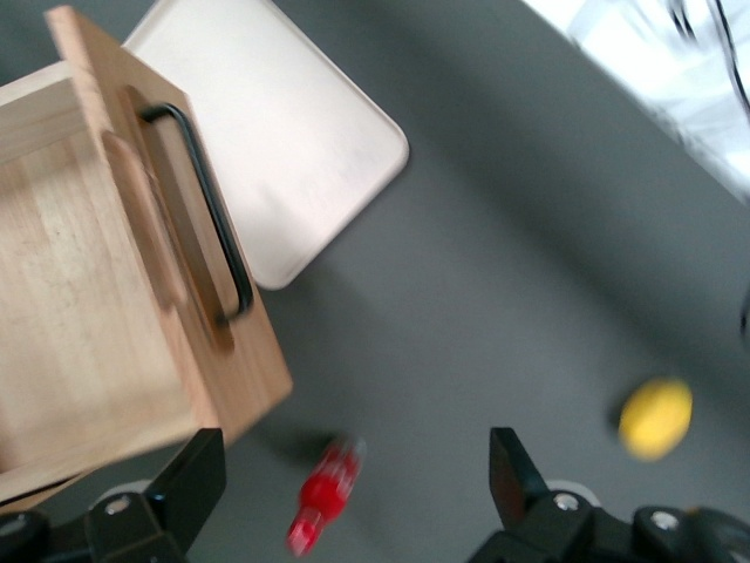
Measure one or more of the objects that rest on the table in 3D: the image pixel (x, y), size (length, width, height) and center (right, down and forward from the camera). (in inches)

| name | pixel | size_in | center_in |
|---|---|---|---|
| red bottle | [325, 494] | [2.1, 1.8, 7.0] | [-2.0, 8.8, 20.0] |
| yellow lemon | [654, 419] | [4.1, 2.2, 2.5] | [12.3, 6.2, 20.1] |

